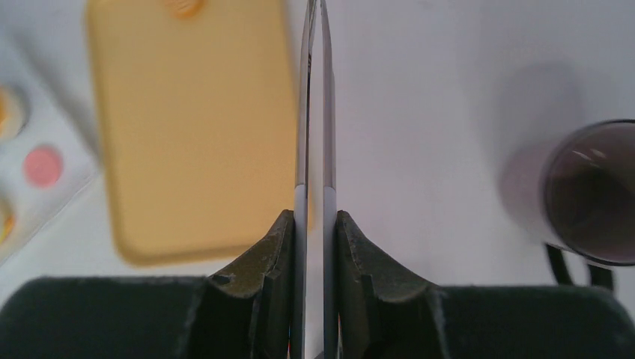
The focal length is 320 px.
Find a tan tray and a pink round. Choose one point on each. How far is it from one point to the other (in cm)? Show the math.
Tan tray: at (195, 82), depth ≈ 33.3 cm
Pink round: at (43, 161), depth ≈ 37.0 cm
Offset in the image plane ≈ 20.7 cm
Depth offset = 37.0 - 33.3 = 3.7 cm
Total distance = √(offset in the image plane² + depth offset²) = √(20.7² + 3.7²) = 21.0 cm
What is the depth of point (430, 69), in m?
0.291
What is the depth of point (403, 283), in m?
0.071
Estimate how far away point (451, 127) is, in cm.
28.9
